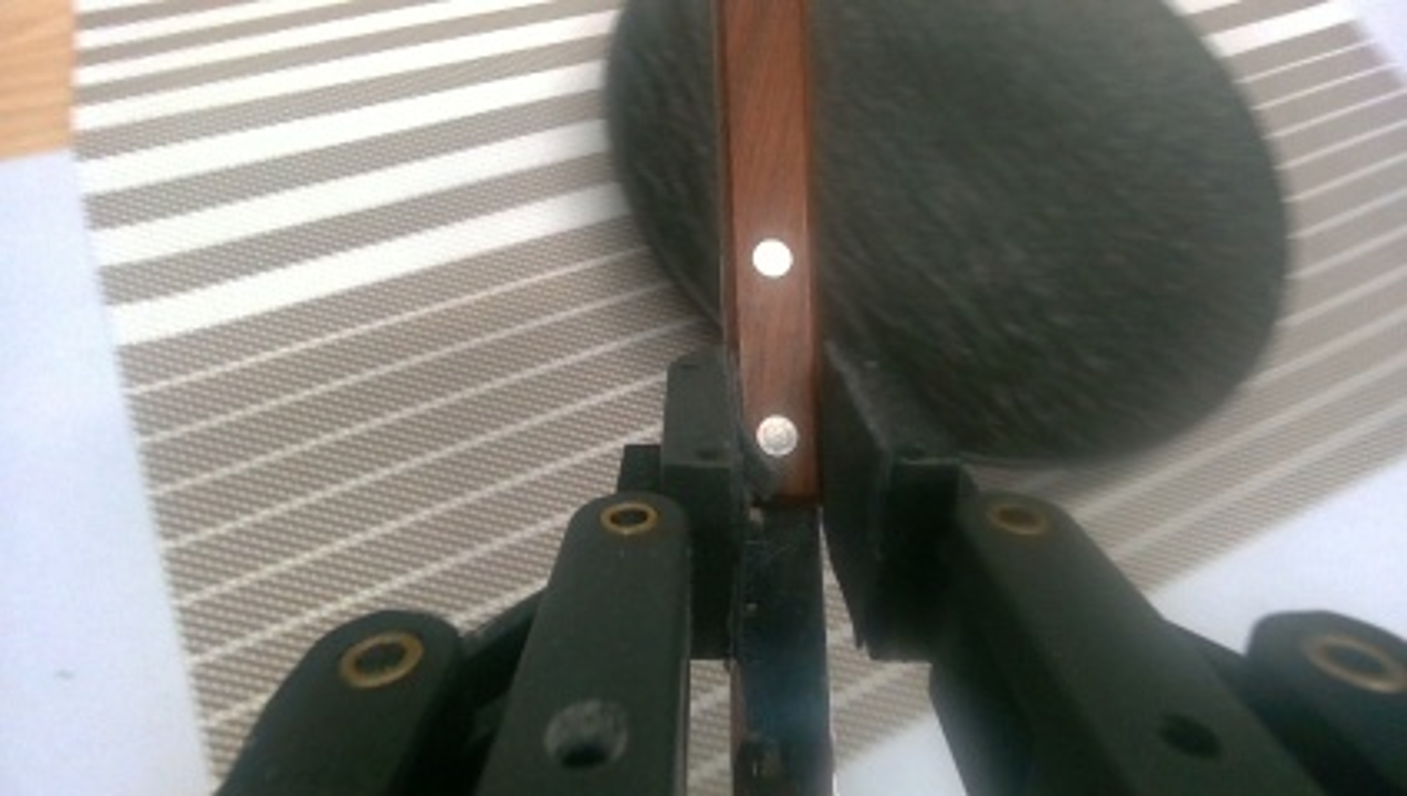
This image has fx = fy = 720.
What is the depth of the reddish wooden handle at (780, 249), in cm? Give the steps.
Actual size ≈ 1.2 cm
Edge pixels: (725, 251), (811, 249)
Apparent size = sqrt((811 - 725)^2 + (251 - 249)^2) = 86 px
Distance = focal length * actual size / apparent size = 720 * 1.2 / 86 = 10.0 cm
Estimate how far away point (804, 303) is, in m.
0.100
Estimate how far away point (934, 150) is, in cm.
22.5
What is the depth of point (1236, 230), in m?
0.217
